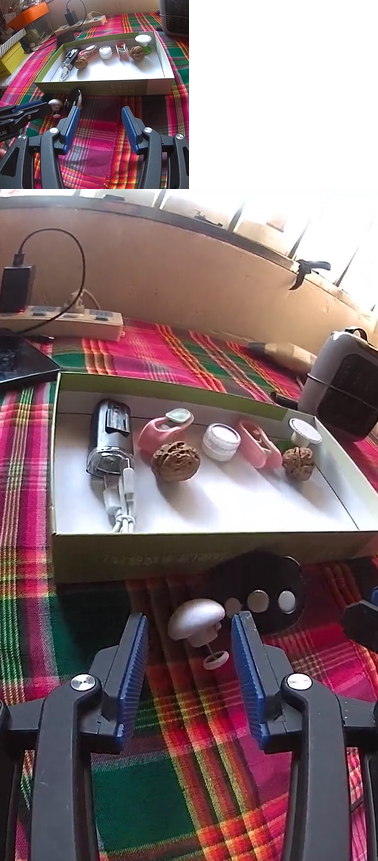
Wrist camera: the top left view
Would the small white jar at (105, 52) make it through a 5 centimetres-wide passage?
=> yep
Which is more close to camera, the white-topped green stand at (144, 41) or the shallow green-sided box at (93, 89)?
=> the shallow green-sided box
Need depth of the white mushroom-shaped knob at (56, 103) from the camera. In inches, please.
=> 6.5 inches
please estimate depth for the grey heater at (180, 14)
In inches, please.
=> 7.2 inches
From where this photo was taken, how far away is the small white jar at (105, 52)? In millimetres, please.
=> 228 millimetres
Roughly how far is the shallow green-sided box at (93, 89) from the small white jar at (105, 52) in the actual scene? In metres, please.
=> 0.098 metres
